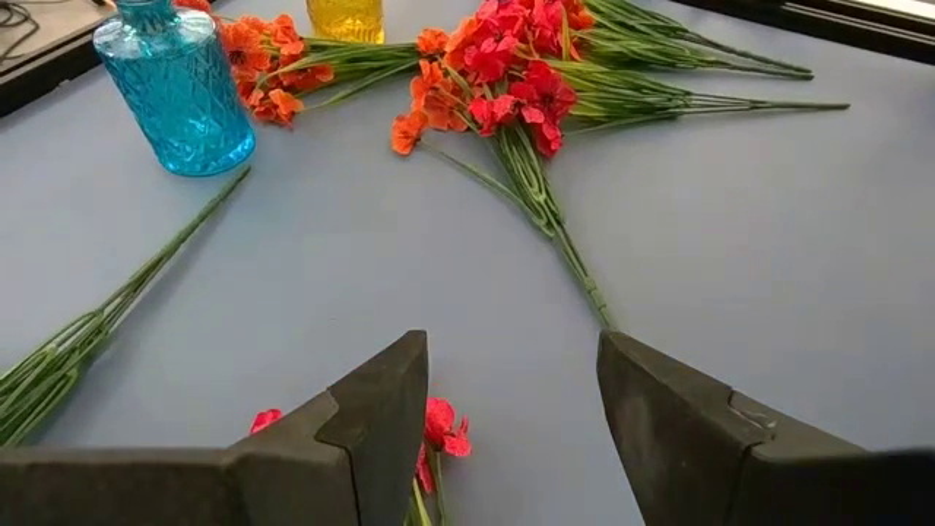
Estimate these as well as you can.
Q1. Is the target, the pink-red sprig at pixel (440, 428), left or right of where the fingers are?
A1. Left

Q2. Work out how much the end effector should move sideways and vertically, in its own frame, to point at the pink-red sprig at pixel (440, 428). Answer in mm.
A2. 24 millimetres left, then 79 millimetres down

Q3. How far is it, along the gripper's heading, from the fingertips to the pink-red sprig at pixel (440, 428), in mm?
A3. Approx. 70 millimetres

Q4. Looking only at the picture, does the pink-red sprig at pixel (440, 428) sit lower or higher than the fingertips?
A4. Lower

